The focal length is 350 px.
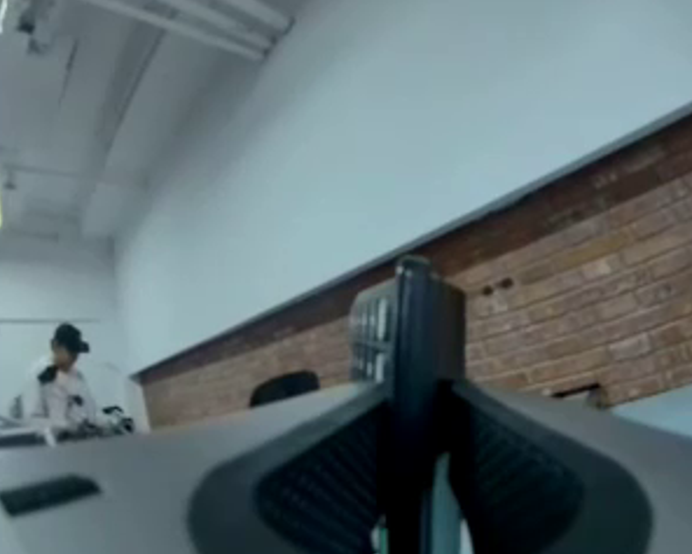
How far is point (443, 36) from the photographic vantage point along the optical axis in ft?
3.051

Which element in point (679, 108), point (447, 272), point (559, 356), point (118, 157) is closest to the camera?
point (679, 108)

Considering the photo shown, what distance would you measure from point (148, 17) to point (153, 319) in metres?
2.263

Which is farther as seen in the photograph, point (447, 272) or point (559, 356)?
point (447, 272)

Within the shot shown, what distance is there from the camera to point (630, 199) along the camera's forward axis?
70.1 cm

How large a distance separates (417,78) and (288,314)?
122.1 centimetres

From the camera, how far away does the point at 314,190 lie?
138.2 centimetres

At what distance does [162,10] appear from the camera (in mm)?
1445

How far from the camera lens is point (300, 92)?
57.19 inches

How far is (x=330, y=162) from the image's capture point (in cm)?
131.4

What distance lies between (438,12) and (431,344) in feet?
4.113

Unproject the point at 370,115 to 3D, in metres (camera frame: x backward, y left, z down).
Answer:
(-1.161, -0.070, -0.569)

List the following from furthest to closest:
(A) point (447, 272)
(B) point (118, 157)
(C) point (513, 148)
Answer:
(B) point (118, 157) > (A) point (447, 272) > (C) point (513, 148)

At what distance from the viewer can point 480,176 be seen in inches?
34.77

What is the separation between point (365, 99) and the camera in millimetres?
1177

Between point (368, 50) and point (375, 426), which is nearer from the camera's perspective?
point (375, 426)

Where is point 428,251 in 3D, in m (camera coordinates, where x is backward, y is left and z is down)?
(-1.170, -0.279, -0.084)

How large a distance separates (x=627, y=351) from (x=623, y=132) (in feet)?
1.897

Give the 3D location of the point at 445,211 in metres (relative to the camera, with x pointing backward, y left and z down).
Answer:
(-0.972, -0.284, -0.187)

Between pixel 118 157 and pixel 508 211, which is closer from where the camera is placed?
pixel 508 211

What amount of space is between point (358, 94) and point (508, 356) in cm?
105.6

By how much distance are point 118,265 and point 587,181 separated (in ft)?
15.056

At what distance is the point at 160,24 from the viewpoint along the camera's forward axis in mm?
1417
